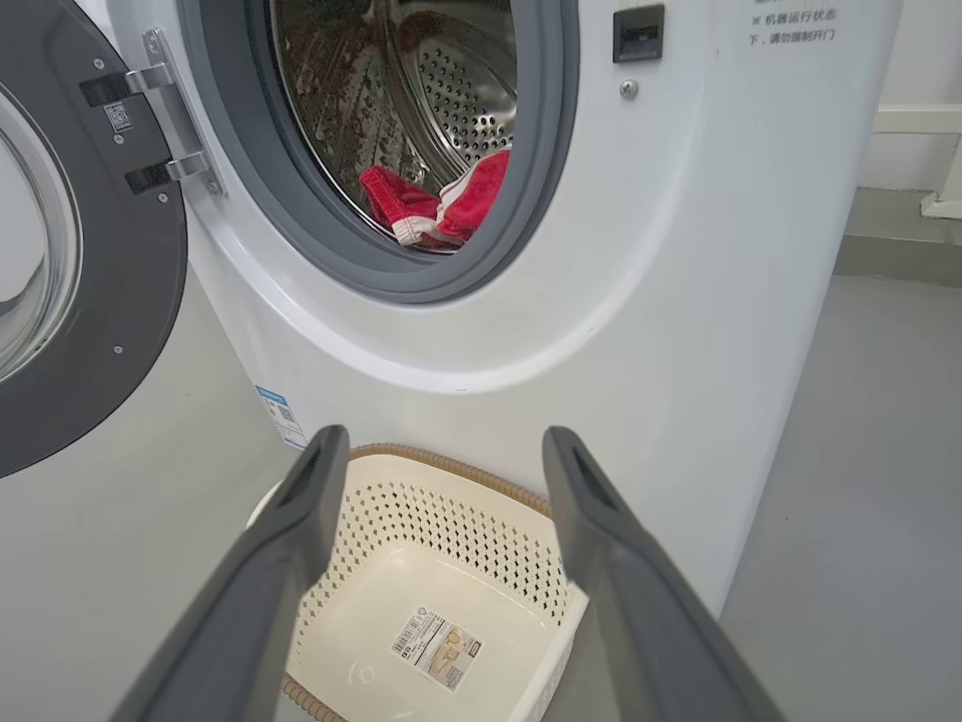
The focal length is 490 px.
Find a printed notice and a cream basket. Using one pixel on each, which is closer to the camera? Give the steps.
Printed notice: at (436, 645), depth ≈ 49.4 cm
Cream basket: at (445, 553), depth ≈ 56.5 cm
Comparison: 49.4 < 56.5
Closer: printed notice
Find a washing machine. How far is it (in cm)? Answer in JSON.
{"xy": [111, 292], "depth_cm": 45.3}
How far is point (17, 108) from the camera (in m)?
0.367
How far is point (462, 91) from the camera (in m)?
0.670
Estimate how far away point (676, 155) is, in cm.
23.3
